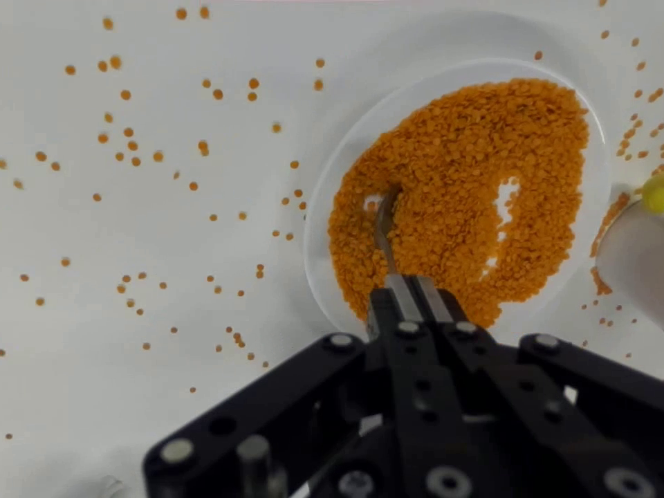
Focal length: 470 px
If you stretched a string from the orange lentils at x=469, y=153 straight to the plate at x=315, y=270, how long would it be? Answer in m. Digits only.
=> 0.107
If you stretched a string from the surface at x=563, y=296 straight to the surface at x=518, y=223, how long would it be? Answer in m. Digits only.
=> 0.087
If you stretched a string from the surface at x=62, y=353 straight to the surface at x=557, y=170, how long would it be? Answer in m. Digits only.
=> 0.309
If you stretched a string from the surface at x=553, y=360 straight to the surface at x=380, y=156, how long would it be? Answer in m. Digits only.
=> 0.158
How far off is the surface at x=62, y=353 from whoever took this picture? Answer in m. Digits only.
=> 0.274
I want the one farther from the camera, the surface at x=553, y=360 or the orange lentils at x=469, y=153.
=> orange lentils at x=469, y=153
